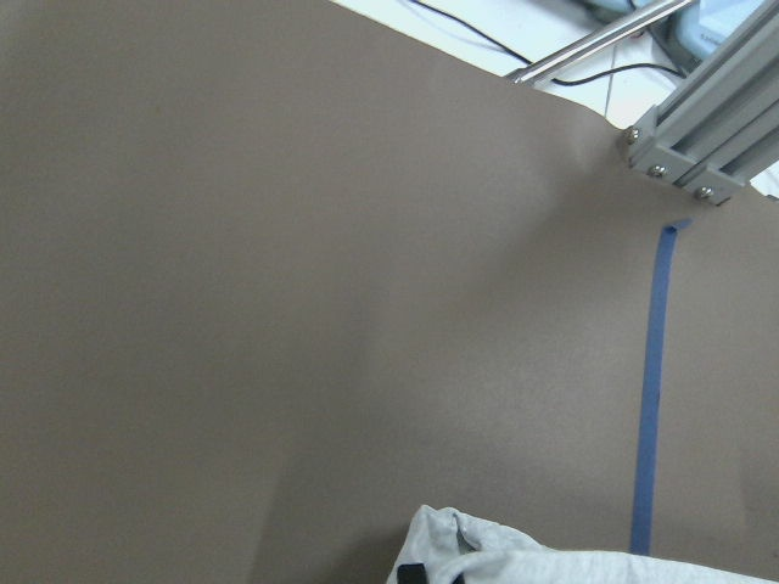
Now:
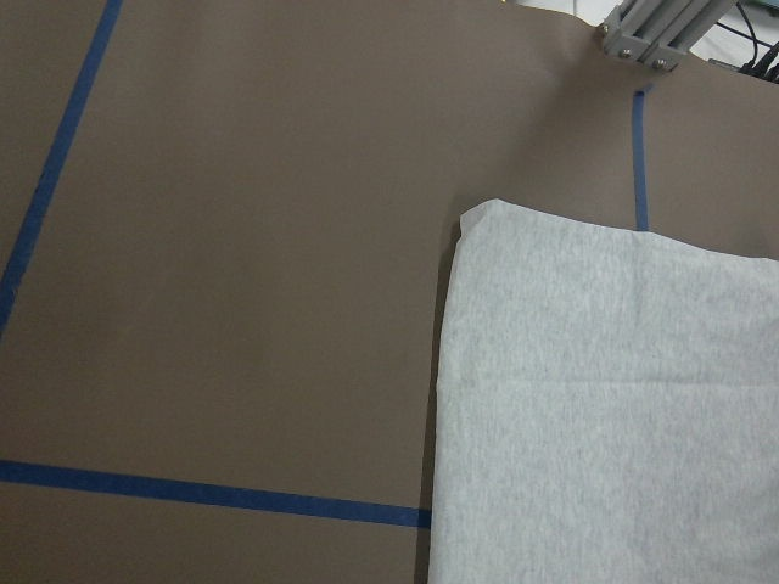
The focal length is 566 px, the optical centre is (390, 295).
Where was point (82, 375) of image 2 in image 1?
out of view
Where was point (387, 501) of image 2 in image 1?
out of view
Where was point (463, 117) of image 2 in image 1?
[403, 225]
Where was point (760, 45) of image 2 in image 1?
out of view
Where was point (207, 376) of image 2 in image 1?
out of view
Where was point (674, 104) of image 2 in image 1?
[719, 252]
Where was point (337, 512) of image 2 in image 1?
out of view
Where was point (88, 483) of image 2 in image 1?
out of view
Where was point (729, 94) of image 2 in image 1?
out of view
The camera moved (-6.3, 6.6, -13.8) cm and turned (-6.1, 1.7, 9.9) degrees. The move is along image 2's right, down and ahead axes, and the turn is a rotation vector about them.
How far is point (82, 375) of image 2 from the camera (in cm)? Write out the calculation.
Same point in image 1: out of view, so can't triangulate
Depth by eye ≈ 29.9 cm
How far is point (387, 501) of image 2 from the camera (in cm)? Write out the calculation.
Same point in image 1: out of view, so can't triangulate
Depth by eye ≈ 31.4 cm
